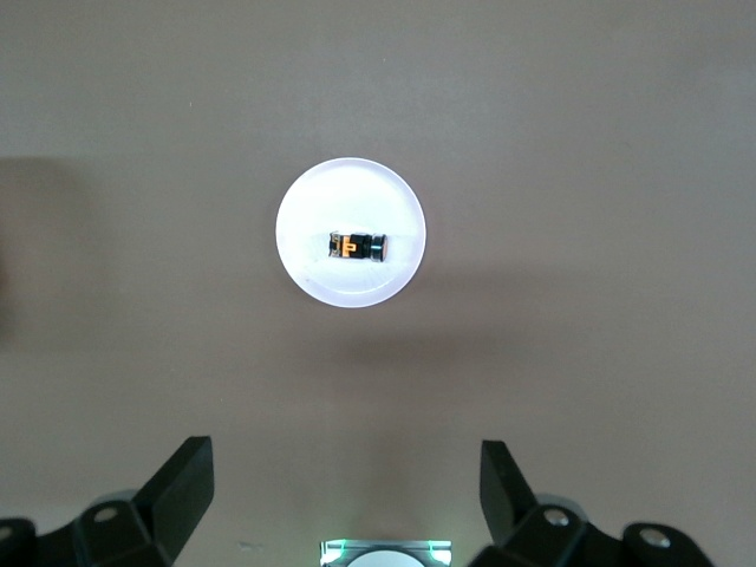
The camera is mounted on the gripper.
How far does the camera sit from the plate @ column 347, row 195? around 56.7 cm
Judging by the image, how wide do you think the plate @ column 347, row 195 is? around 18.4 cm
